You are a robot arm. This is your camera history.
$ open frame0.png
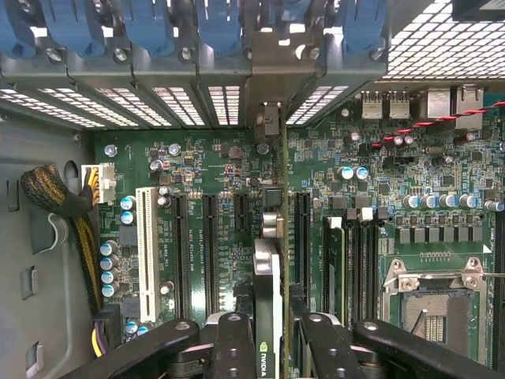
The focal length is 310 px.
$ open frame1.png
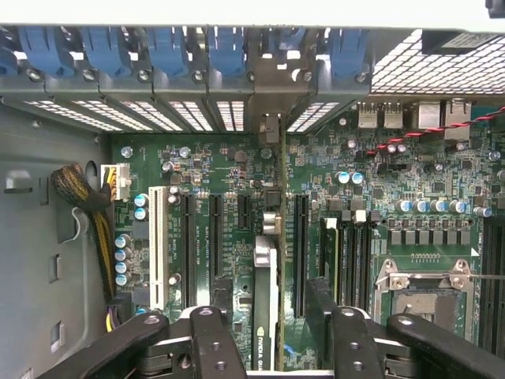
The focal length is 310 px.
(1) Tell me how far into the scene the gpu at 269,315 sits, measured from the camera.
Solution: 16.4 cm
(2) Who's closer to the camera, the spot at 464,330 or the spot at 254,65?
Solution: the spot at 254,65
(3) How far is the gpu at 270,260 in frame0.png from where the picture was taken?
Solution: 14.5 cm
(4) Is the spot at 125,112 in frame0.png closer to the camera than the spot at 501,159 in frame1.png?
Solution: yes
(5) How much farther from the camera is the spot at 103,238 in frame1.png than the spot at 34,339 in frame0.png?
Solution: 6.0 cm
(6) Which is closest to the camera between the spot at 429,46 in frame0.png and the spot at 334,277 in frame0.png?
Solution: the spot at 429,46 in frame0.png
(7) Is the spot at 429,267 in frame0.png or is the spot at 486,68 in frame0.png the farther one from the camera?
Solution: the spot at 429,267 in frame0.png
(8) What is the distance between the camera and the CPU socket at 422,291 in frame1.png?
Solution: 23.1 cm
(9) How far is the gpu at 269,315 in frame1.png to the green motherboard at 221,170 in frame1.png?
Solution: 10.7 cm
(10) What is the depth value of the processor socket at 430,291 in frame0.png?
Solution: 21.6 cm
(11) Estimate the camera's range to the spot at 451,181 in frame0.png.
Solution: 21.5 cm
